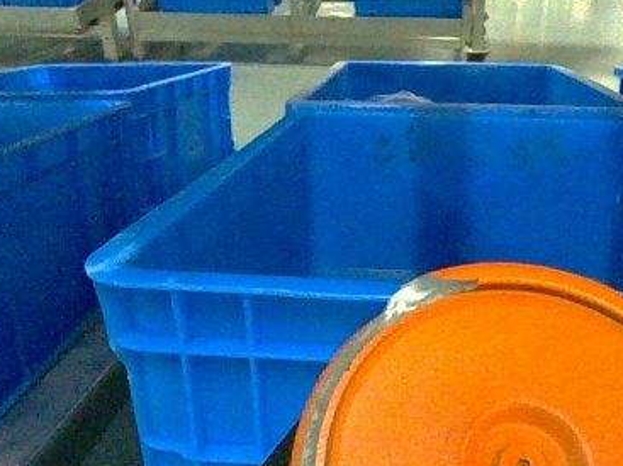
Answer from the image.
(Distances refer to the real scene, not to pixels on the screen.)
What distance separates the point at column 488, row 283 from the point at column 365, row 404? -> 0.018 m
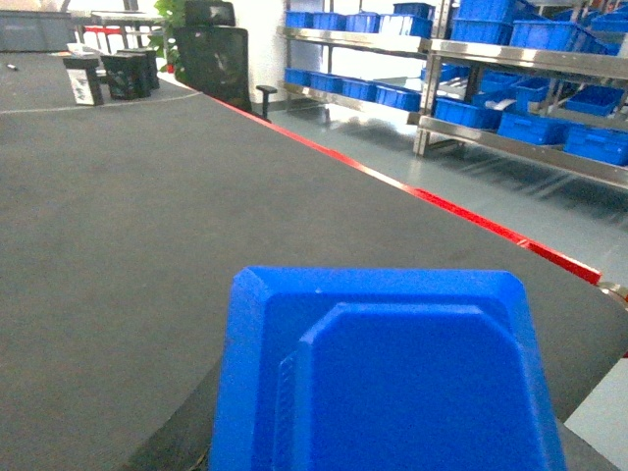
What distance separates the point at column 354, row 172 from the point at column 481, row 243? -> 0.324 m
